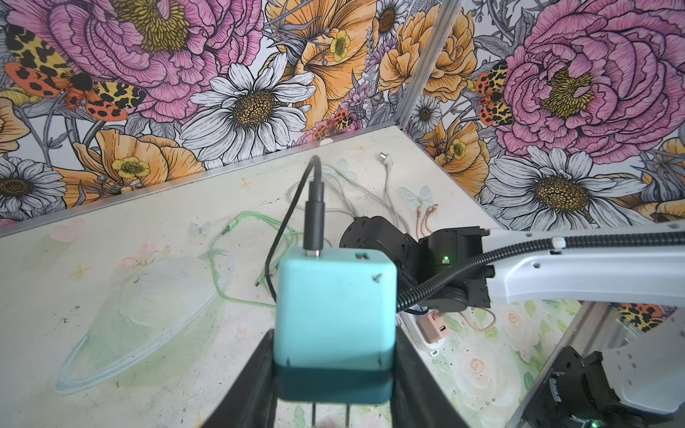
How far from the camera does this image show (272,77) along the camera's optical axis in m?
0.553

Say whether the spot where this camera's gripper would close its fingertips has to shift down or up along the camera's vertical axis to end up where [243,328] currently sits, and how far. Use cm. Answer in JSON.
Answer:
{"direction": "down", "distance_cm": 14.9}

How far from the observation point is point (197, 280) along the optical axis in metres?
0.451

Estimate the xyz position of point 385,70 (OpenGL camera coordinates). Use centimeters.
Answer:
(15.6, 38.6, -73.1)

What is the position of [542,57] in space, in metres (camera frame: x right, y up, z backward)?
(0.489, 0.325, -0.562)

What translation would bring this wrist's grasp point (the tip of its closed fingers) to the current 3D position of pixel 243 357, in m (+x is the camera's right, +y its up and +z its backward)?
(-0.147, -0.182, -0.301)

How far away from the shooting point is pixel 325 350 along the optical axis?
7.8 cm

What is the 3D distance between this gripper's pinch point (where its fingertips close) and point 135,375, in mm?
437

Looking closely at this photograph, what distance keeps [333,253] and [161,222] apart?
55.2cm

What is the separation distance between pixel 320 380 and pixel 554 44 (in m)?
0.784

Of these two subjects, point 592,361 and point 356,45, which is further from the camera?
point 356,45

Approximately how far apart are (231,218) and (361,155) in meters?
0.419

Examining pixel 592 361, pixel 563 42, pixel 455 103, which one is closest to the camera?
pixel 592 361

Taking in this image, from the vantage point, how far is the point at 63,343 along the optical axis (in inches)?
14.31

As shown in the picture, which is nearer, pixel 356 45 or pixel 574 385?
pixel 574 385

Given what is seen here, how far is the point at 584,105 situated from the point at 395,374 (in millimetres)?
746

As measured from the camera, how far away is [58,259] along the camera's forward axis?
428 mm

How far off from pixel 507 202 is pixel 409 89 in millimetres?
473

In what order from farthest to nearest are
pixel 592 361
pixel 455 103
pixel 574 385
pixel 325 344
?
pixel 455 103 → pixel 574 385 → pixel 592 361 → pixel 325 344

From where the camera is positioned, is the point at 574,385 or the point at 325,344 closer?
the point at 325,344

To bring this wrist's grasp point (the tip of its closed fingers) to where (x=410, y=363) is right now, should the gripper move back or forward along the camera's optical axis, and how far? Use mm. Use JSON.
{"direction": "back", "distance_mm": 20}

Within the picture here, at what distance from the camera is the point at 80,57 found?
36.5cm

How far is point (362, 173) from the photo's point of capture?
70.9 centimetres

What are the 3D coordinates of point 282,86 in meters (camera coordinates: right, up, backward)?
(-0.125, 0.269, -0.582)

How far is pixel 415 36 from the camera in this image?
70.4 cm

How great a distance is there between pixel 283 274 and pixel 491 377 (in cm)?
56.1

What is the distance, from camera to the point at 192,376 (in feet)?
1.213
